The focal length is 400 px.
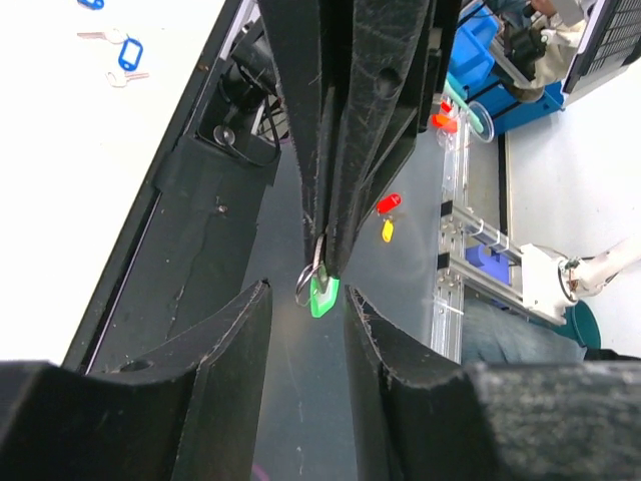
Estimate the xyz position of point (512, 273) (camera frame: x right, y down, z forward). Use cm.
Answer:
(45.2, 6.5, 91.3)

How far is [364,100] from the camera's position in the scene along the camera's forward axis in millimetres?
131

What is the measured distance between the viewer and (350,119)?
13.5 centimetres

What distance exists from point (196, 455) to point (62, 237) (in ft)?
1.390

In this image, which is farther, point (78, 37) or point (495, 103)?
point (495, 103)

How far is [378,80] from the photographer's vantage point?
12.7 cm

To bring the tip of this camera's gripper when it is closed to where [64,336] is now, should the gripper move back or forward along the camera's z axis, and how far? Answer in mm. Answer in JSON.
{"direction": "forward", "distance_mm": 240}

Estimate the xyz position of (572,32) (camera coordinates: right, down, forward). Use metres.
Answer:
(0.760, -0.635, 1.163)

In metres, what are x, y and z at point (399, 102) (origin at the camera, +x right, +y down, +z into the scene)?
(0.033, -0.059, 0.163)

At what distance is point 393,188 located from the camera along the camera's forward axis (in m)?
0.734

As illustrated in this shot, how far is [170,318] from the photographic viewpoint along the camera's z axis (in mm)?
453

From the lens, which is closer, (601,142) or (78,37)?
(78,37)

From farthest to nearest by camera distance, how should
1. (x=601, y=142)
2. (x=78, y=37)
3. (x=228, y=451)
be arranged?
(x=601, y=142)
(x=78, y=37)
(x=228, y=451)

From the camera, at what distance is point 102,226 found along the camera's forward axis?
0.432 meters

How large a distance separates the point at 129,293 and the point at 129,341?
0.172 ft

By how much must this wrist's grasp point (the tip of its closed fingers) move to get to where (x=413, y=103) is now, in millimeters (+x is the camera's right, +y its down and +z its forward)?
(44, -76, 13)

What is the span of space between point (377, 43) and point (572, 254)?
2.377m

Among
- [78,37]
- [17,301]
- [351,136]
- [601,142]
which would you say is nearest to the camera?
[351,136]

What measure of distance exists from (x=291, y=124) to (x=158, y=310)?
1.211ft

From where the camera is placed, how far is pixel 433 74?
0.504 feet

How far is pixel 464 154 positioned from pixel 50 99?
31.04 inches

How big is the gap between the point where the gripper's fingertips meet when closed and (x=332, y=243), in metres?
0.022

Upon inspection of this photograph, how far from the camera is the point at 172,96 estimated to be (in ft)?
1.697

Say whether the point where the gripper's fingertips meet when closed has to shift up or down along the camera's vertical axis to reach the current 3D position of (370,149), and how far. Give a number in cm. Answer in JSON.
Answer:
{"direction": "up", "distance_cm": 5.0}

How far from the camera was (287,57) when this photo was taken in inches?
5.15

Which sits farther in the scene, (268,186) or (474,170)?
(474,170)

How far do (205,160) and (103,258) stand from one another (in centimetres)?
18.1
